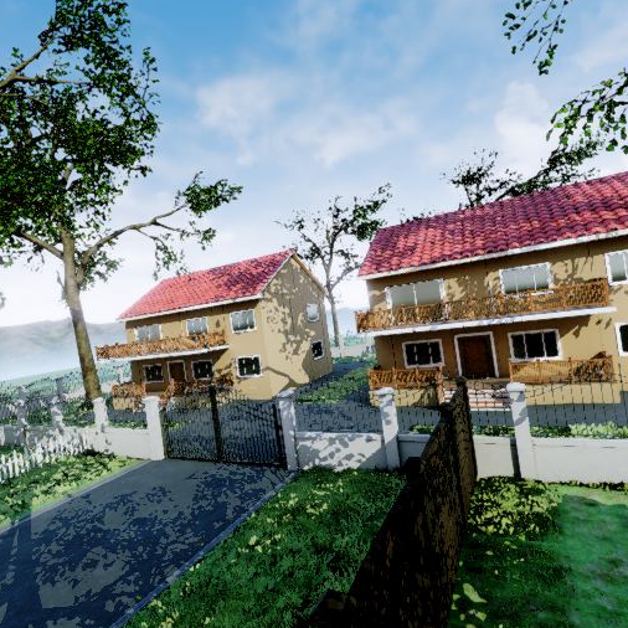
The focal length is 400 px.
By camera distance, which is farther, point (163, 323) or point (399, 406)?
point (163, 323)

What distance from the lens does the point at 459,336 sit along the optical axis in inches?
802

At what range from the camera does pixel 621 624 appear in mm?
5604

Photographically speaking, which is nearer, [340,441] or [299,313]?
[340,441]

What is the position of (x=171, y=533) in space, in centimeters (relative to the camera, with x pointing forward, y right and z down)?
(970, -357, 547)

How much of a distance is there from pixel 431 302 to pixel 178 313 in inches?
699

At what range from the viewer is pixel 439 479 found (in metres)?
6.64

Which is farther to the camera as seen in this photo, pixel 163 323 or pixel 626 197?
pixel 163 323

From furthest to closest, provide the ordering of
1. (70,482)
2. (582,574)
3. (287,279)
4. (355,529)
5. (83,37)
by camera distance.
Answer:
(287,279) > (83,37) > (70,482) > (355,529) > (582,574)

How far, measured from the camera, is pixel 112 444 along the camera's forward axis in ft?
55.5

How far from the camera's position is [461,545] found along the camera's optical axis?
24.8ft

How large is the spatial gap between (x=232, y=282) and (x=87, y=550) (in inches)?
803

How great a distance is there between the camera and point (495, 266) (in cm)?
1948

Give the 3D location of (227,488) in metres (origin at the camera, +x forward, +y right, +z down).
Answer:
(12.05, -2.68, 5.36)

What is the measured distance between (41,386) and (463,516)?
5810cm

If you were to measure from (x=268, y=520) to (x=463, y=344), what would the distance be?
14125 mm

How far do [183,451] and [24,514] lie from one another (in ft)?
17.4

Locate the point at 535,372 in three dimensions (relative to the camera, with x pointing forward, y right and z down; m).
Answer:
(19.03, 10.16, 2.74)

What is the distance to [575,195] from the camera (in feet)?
67.8

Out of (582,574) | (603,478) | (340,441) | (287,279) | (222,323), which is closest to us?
(582,574)

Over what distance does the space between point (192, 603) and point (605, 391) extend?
651 inches

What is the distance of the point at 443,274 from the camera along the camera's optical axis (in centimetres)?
2049

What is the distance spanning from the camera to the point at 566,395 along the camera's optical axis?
16825 millimetres
